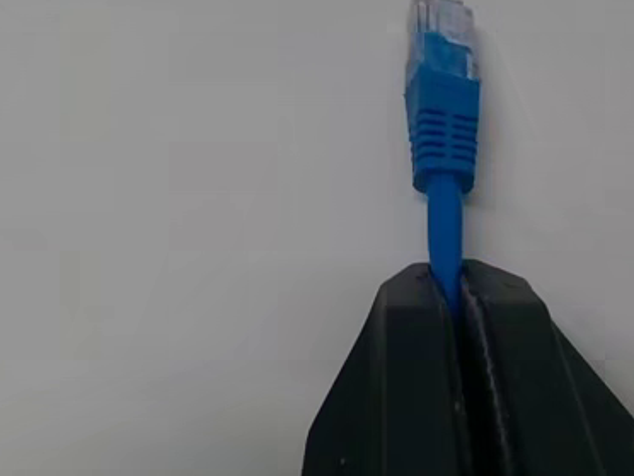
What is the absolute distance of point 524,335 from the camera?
69 millimetres

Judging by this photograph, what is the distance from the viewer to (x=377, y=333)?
74 millimetres

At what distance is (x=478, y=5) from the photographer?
0.12m

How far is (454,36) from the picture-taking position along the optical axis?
0.378ft

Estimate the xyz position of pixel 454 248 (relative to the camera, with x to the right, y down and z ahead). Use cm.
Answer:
(1.9, 0.1, 9.4)

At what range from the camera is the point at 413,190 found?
0.11 metres

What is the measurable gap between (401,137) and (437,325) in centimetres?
5.2

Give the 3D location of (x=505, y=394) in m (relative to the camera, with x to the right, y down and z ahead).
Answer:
(0.018, 0.015, 0.064)

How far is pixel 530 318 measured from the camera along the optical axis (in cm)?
7.2

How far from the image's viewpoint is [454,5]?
0.400 feet

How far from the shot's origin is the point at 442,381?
65mm

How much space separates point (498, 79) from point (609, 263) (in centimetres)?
3.8

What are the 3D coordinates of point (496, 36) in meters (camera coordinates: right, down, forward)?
(0.033, -0.037, 0.122)

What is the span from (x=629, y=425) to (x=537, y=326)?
1.3 centimetres

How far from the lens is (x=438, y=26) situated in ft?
0.38
